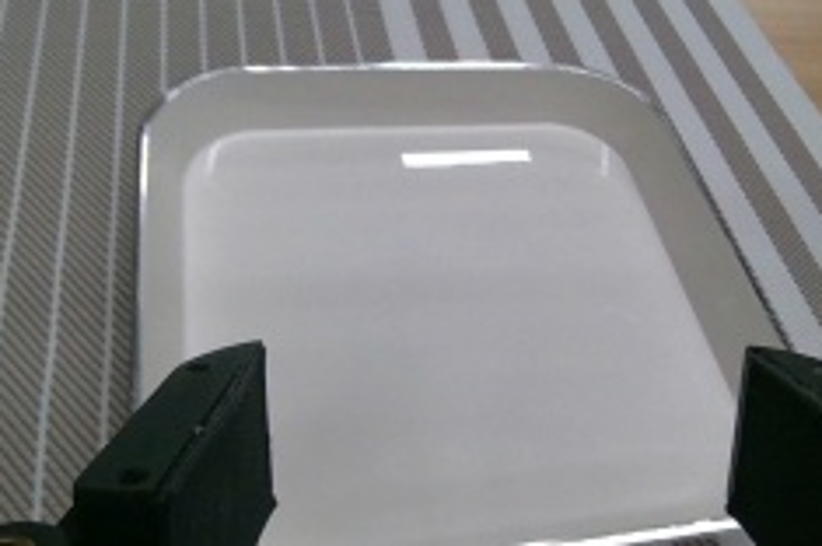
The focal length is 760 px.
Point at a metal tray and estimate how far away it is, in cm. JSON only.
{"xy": [435, 222], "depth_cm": 21.6}
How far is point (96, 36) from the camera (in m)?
0.243
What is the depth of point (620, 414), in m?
0.188
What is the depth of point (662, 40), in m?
0.284
